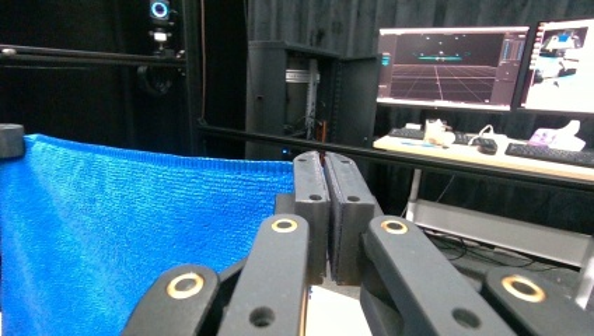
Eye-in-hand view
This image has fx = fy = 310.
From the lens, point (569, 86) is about 1.193m away.
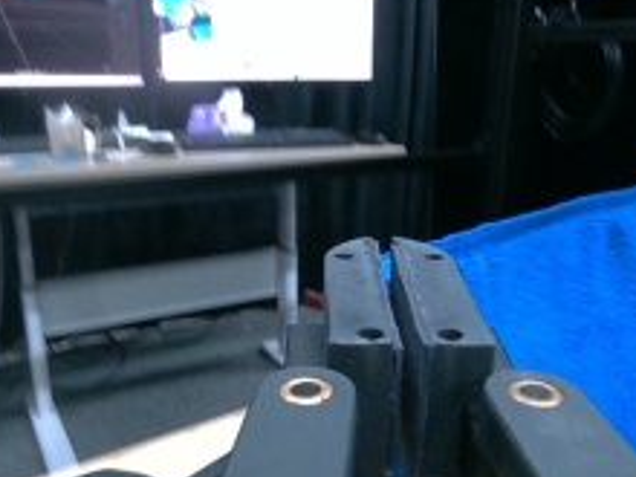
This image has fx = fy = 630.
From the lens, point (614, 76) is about 1.401m away.
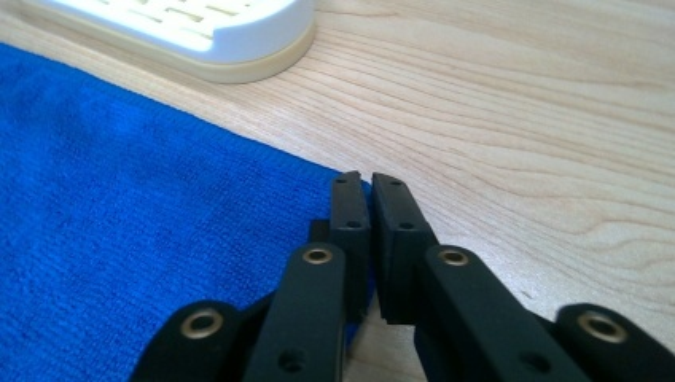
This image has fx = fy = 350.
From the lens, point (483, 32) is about 0.157m away.
